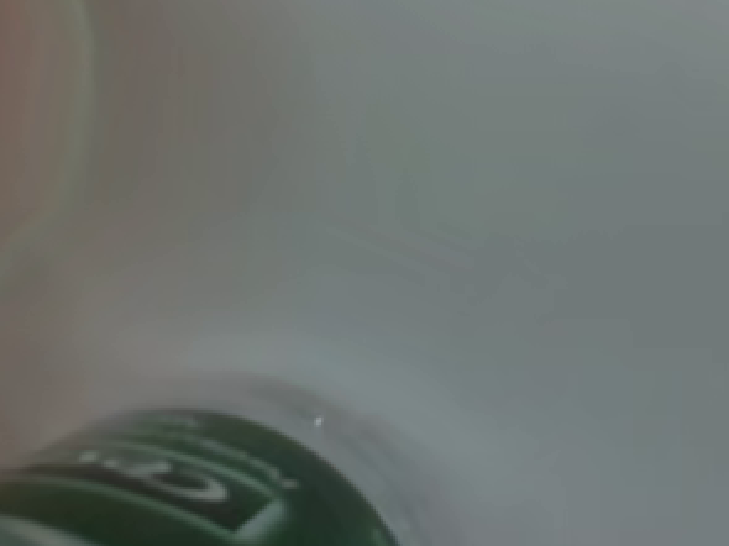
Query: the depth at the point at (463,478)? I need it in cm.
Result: about 19.9 cm
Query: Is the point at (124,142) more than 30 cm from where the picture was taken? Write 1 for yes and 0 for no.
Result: 0
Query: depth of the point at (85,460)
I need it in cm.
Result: about 15.1 cm
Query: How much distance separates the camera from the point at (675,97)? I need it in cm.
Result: about 19.0 cm
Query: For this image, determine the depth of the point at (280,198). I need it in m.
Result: about 0.202 m
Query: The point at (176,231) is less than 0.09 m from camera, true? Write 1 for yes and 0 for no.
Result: 0
